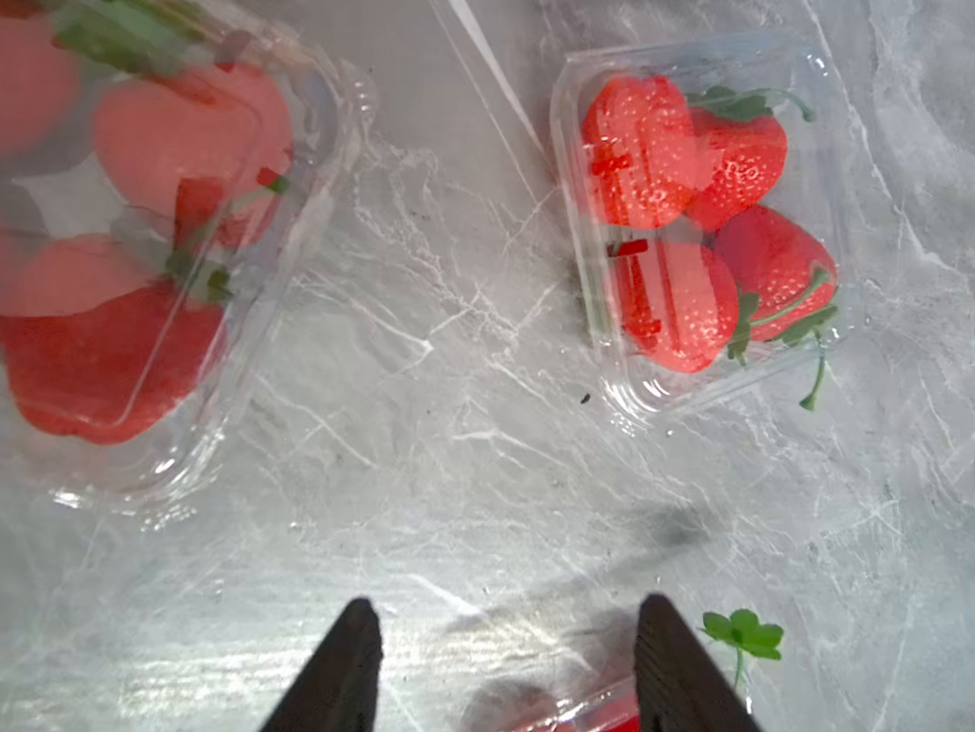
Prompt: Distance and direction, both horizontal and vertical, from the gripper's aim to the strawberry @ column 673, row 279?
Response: 4.7 cm right and 1.4 cm up

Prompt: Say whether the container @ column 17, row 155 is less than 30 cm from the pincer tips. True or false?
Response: true

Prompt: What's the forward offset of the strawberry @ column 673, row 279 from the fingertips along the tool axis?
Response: 9.4 cm

